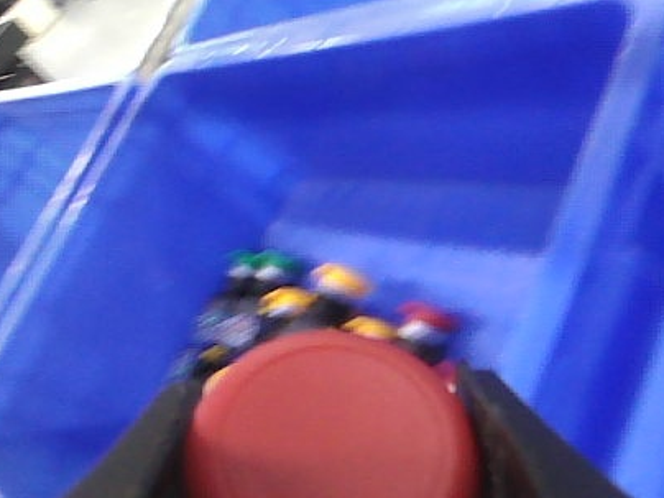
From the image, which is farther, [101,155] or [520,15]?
[101,155]

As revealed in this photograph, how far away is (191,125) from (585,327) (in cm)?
43.3

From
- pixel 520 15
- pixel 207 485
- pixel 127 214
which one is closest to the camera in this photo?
pixel 207 485

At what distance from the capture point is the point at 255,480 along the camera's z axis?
0.323 feet

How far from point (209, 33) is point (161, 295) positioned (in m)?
0.213

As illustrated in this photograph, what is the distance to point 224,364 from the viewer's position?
0.624 meters

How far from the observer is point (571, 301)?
0.274 metres

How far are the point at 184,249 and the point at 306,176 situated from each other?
12.0 centimetres

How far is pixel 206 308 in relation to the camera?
0.663 metres

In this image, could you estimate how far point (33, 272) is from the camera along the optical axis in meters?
0.582

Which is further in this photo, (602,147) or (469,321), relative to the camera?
(469,321)

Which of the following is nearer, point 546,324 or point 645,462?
point 645,462

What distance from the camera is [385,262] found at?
58.2 cm

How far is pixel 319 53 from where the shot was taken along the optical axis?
0.474 m

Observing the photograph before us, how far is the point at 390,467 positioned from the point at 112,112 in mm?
599

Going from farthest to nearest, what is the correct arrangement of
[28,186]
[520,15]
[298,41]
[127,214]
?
[28,186] → [127,214] → [298,41] → [520,15]

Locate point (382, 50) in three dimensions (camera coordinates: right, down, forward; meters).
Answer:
(0.027, -0.109, 0.440)

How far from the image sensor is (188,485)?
0.321 feet

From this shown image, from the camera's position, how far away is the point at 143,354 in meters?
0.633

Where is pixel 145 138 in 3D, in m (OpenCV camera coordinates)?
(-0.144, -0.085, 0.620)

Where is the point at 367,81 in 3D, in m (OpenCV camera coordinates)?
(0.021, -0.101, 0.482)

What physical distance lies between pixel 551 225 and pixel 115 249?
1.047ft

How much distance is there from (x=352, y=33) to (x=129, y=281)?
11.04 inches
